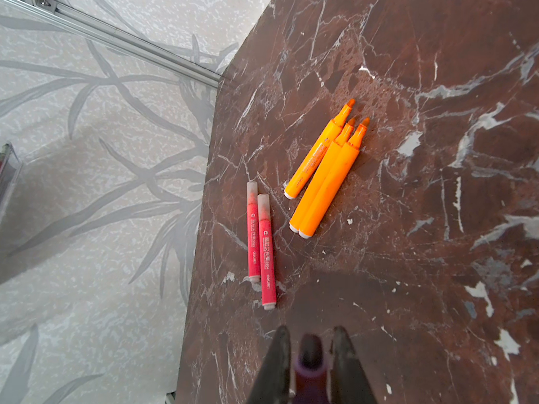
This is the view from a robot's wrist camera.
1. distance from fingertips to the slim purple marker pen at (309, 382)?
~27 millimetres
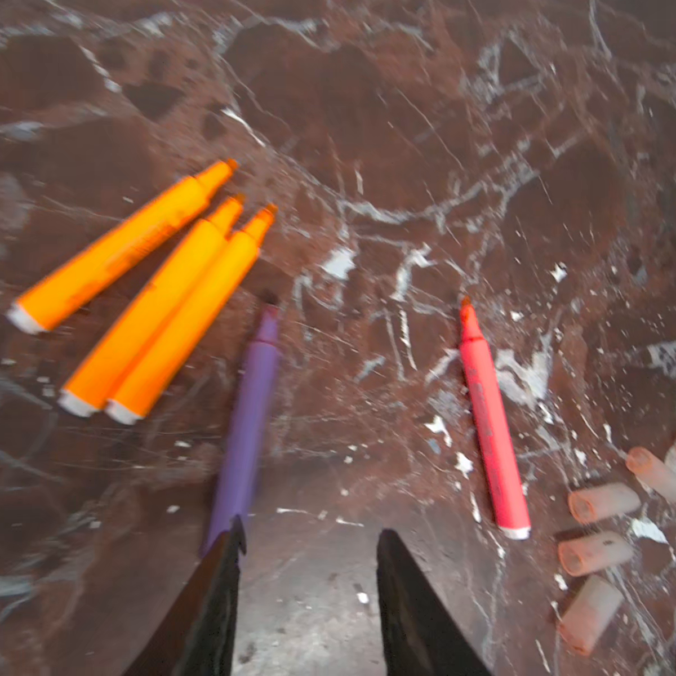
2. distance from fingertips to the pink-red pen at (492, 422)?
~150 millimetres
